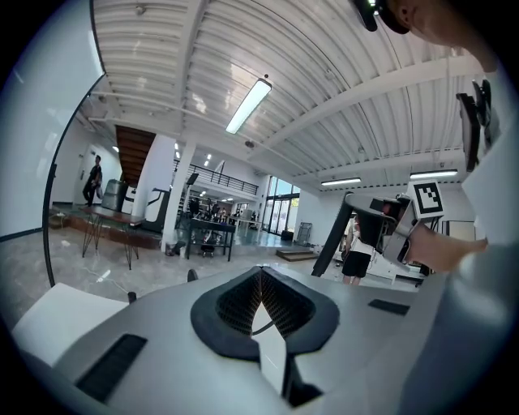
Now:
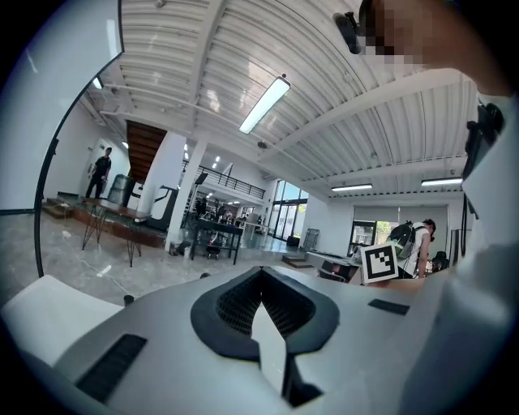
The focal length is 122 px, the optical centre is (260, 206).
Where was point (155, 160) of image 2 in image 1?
[146, 163]
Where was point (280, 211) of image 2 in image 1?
[274, 206]
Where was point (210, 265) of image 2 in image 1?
[206, 263]
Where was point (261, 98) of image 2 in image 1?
[245, 99]
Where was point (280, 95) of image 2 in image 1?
[264, 95]
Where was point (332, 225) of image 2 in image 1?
[325, 218]
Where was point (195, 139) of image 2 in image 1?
[183, 140]
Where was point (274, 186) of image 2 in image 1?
[267, 182]
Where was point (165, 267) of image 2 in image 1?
[162, 267]
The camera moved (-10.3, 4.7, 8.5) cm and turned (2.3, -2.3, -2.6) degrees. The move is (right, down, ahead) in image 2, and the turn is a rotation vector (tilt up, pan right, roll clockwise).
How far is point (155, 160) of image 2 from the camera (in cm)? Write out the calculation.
Match in image 1: (146, 163)
Lens distortion: too large to triangulate
Estimated depth ≈ 224.4 cm
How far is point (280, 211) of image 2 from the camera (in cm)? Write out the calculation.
Match in image 1: (274, 206)
Lens distortion: small
Without the rotation = (274, 206) rotated by (-2.3, 2.3, 2.6) degrees = (279, 212)
Shift in x = 279 − 280 = -1 px, too small to triangulate
Estimated depth ≈ 528.9 cm
